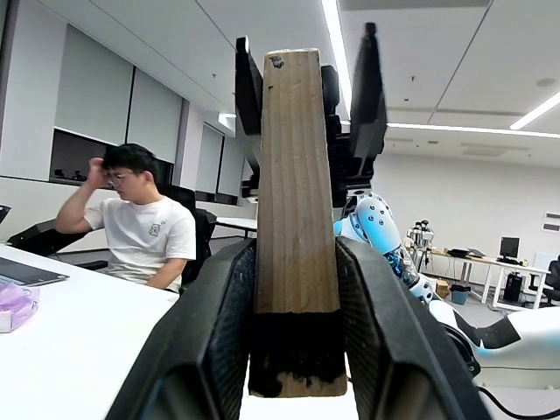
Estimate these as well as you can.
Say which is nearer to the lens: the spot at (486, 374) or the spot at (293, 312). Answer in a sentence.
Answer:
The spot at (293, 312) is the nearer one.
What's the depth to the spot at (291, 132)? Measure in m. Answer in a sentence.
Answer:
Its depth is about 0.113 metres.
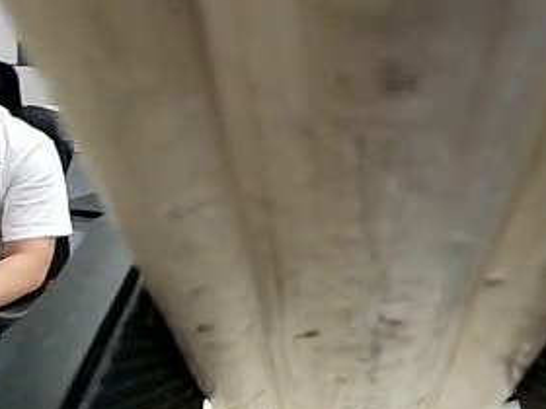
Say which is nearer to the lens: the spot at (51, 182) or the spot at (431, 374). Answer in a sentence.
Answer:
The spot at (431, 374) is the nearer one.
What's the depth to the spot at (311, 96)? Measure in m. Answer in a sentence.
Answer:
Its depth is about 0.043 metres.
